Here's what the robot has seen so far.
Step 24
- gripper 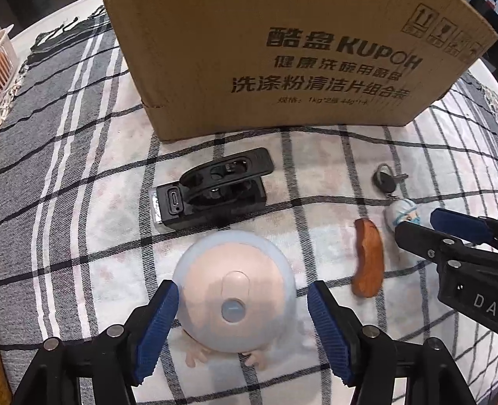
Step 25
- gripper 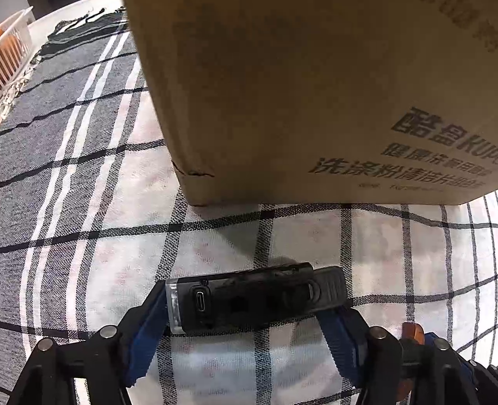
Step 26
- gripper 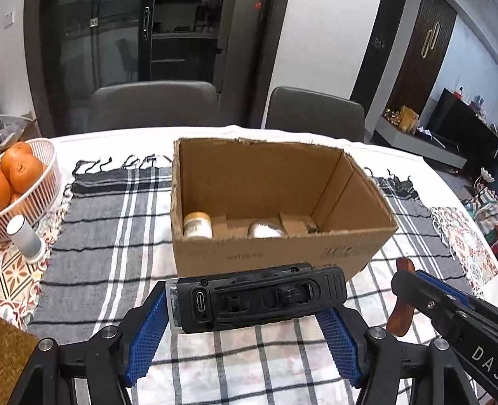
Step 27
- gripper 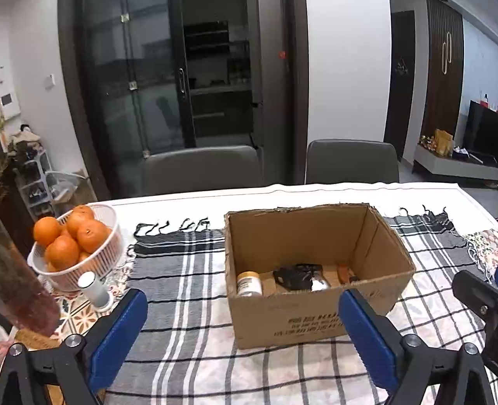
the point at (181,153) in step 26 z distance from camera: 28 centimetres.
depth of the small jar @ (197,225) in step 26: 31 centimetres.
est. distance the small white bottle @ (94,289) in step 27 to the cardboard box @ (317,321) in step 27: 37 centimetres.
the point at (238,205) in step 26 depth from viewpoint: 37 centimetres.
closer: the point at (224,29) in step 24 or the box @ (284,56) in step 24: The point at (224,29) in step 24.
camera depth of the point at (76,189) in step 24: 15 centimetres.
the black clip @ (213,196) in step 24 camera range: 13 centimetres.
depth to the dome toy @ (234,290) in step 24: 11 centimetres.
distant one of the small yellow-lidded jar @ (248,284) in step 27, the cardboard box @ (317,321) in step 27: The small yellow-lidded jar.
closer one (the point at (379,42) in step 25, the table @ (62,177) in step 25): The point at (379,42) in step 25.
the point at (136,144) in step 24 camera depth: 17 centimetres.
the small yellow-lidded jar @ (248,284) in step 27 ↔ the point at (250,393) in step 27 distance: 17 centimetres.
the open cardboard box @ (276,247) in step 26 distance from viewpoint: 20 centimetres.
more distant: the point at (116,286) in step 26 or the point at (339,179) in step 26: The point at (339,179) in step 26.
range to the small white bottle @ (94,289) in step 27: 34 centimetres.
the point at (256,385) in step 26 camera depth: 22 centimetres.
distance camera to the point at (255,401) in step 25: 10 centimetres.
